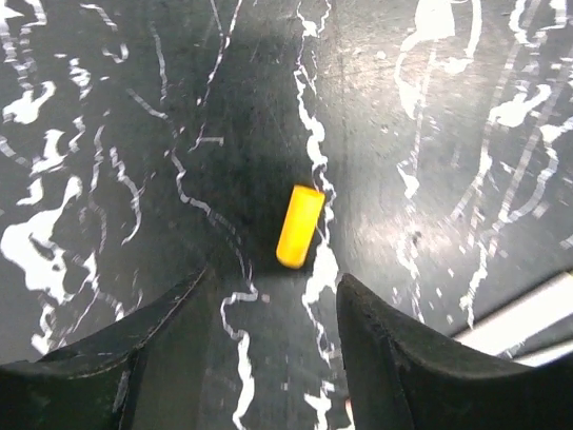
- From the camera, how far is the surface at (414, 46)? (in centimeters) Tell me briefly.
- Approximately 15.4 centimetres.
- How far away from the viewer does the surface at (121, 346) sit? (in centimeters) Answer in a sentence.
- I'd say 7.8 centimetres.
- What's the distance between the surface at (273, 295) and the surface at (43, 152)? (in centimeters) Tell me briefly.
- About 11.2 centimetres.
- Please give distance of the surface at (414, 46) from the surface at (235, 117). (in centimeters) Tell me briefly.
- Around 7.2 centimetres.
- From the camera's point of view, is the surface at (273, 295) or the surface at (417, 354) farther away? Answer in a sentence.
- My answer is the surface at (273, 295).
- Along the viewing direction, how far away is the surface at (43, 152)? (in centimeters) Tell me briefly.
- About 16.5 centimetres from the camera.
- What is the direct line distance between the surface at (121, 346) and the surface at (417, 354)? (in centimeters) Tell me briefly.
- Somewhere around 5.5 centimetres.
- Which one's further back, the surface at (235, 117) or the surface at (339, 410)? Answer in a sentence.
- The farther one is the surface at (339, 410).
